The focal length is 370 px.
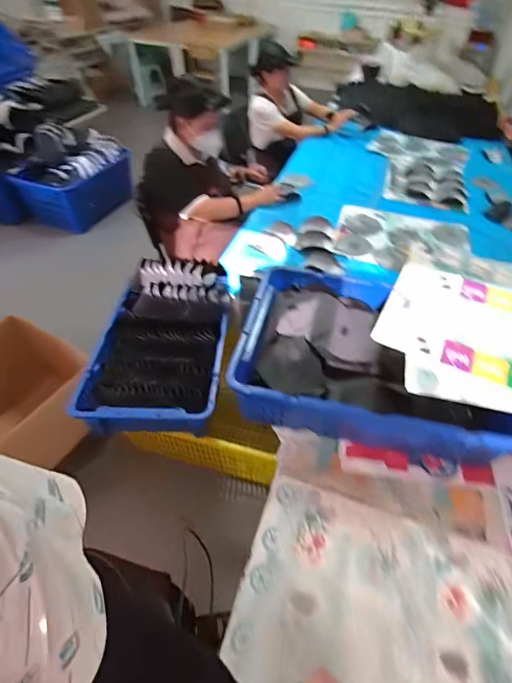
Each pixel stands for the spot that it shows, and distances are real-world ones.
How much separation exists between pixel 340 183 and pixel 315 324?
1006 mm

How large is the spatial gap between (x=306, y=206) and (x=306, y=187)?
0.09 metres

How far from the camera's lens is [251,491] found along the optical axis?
64.38 inches

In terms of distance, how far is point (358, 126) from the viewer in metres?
2.19

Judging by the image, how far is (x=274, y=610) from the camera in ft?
2.33

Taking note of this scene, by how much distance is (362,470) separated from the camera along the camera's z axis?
869 millimetres

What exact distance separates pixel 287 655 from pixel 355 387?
1.610 ft

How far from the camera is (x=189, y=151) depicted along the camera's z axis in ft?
4.99

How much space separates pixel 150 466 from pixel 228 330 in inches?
29.29

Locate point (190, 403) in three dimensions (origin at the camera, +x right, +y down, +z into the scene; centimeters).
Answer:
(-19.8, 18.4, 121.1)

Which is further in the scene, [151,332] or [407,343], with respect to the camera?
[151,332]

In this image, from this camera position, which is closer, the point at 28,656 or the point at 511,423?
the point at 28,656

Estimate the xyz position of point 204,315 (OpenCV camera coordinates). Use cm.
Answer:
(-19.0, -10.8, 142.8)

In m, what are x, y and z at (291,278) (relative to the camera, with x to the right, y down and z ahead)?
(0.105, -0.190, 1.072)

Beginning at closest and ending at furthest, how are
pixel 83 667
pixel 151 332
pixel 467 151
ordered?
pixel 83 667 → pixel 151 332 → pixel 467 151

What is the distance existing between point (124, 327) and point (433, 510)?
3.765 feet

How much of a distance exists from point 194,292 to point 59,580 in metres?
1.24

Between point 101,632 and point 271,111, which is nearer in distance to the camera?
point 101,632

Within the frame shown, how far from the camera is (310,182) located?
5.257 feet

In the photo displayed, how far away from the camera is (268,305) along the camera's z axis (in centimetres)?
100.4

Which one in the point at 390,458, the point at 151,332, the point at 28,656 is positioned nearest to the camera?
the point at 28,656

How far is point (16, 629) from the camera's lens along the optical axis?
0.815ft

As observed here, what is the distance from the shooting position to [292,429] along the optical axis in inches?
36.26
